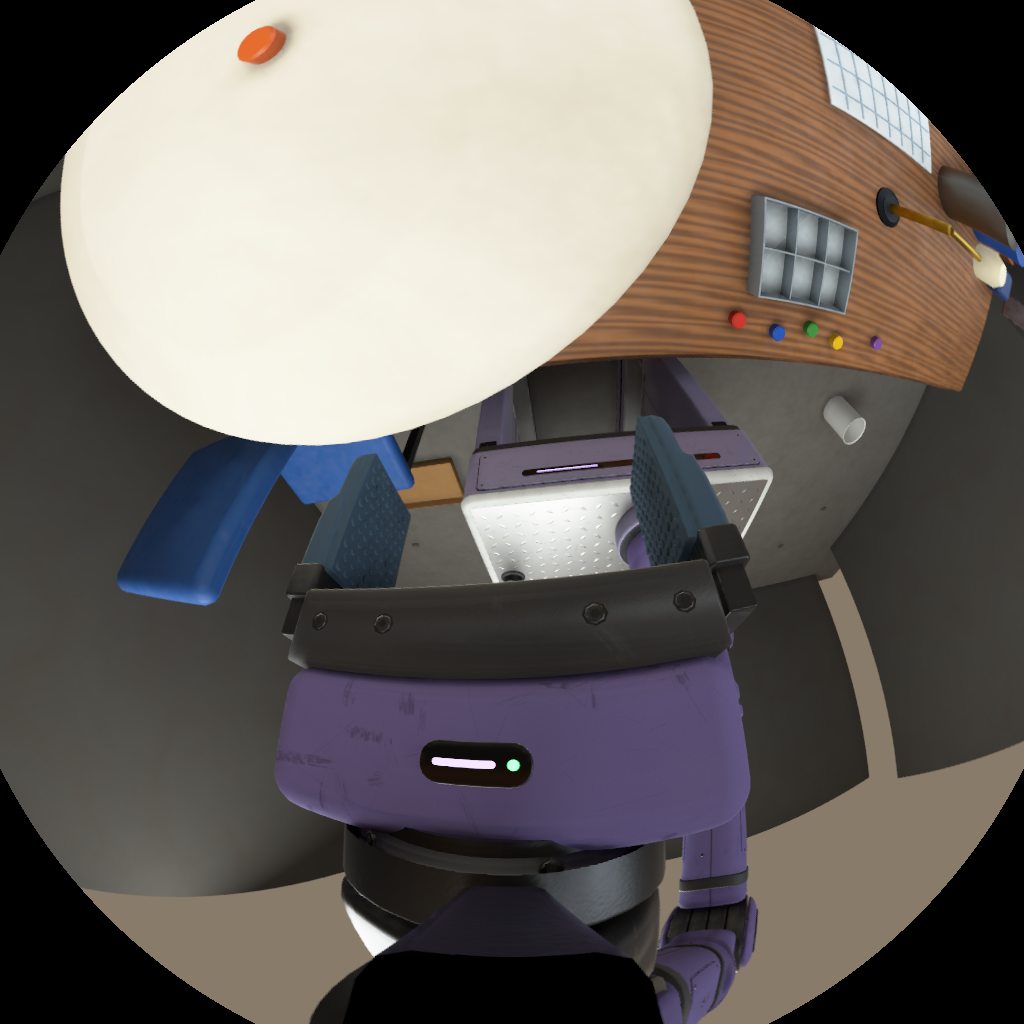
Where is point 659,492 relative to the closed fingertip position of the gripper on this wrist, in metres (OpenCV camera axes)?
(0.044, 0.010, -0.036)

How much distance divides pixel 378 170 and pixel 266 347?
0.193m

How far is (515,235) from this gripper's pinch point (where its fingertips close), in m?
0.206

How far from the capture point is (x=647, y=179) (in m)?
0.164

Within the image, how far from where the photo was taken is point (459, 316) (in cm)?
25.8

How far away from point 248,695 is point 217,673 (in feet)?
0.742

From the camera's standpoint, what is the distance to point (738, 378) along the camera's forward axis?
1.290m

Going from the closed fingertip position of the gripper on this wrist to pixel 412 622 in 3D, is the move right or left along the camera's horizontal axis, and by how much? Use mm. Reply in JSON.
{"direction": "left", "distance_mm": 19}

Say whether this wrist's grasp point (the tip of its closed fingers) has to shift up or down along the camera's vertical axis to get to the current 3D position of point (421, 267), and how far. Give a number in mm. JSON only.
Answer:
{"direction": "up", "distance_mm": 174}

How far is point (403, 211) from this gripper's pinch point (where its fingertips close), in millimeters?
220

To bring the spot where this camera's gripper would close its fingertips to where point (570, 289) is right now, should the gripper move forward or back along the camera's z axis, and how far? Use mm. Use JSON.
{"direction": "forward", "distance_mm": 118}

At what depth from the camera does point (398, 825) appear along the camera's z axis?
0.039 metres

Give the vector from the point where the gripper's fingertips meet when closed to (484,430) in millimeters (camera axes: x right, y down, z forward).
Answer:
(-60, -165, 619)

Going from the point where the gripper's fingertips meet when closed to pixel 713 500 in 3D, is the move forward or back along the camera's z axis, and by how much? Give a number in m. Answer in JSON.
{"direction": "back", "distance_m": 0.050}

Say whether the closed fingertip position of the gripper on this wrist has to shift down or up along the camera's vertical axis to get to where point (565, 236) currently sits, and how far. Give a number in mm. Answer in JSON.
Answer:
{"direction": "up", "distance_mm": 198}

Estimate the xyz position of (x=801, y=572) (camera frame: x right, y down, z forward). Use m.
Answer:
(3.083, 0.644, 2.730)

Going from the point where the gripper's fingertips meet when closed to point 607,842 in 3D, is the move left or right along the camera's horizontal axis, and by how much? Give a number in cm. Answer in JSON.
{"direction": "right", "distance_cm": 1.6}

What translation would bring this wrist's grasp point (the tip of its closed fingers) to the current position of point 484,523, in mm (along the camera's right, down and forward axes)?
(-47, 36, 470)

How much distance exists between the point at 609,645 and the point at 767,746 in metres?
3.495

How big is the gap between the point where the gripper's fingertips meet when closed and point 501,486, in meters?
0.438
